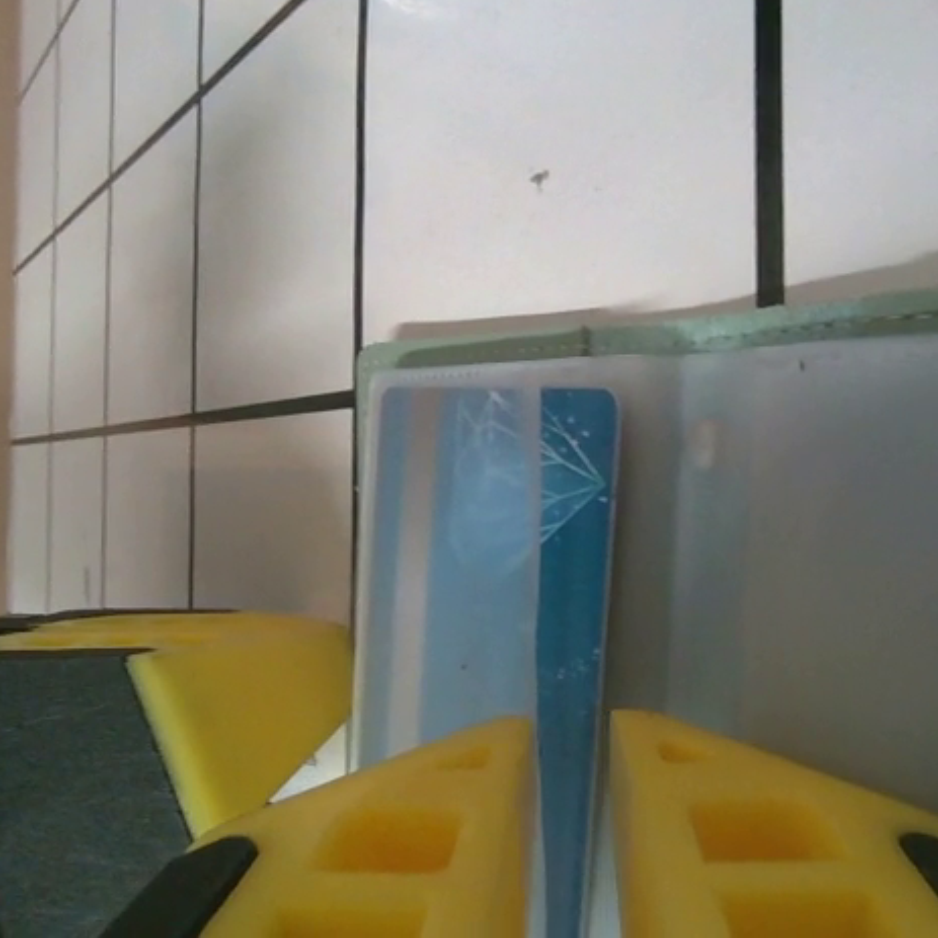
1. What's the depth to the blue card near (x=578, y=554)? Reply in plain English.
It's 0.105 meters away.
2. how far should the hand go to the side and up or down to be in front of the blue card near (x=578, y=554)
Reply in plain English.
Shift it 0.001 meters to the right and 0.014 meters up.
